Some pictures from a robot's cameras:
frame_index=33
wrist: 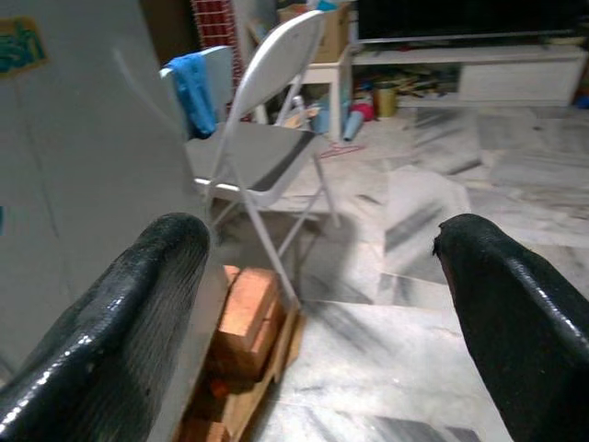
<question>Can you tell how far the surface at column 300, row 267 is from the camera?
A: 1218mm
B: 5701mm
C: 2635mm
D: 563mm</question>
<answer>A: 1218mm</answer>
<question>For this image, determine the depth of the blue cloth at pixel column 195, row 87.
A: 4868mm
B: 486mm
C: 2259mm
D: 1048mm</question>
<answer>D: 1048mm</answer>
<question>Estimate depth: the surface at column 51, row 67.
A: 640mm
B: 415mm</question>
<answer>B: 415mm</answer>
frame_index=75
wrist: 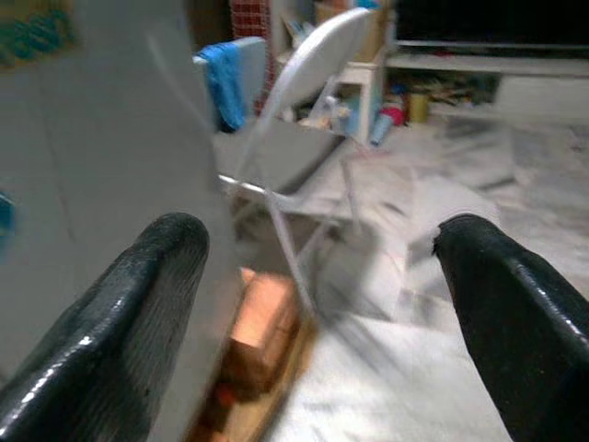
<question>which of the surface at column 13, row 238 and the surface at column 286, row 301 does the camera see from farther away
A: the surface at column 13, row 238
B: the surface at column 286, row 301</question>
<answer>B: the surface at column 286, row 301</answer>
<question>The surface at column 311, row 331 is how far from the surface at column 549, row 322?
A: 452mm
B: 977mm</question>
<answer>B: 977mm</answer>
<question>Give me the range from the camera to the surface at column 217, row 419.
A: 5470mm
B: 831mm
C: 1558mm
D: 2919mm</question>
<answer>B: 831mm</answer>
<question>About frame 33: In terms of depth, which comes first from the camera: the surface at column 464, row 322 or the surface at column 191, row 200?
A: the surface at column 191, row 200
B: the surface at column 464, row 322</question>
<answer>B: the surface at column 464, row 322</answer>
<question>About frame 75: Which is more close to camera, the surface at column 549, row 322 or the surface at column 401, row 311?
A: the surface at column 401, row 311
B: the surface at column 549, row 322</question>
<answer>B: the surface at column 549, row 322</answer>
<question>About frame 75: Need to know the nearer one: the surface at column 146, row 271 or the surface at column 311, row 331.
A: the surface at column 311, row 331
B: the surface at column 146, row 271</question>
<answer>B: the surface at column 146, row 271</answer>
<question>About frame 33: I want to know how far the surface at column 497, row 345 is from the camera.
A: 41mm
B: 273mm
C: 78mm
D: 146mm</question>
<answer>C: 78mm</answer>
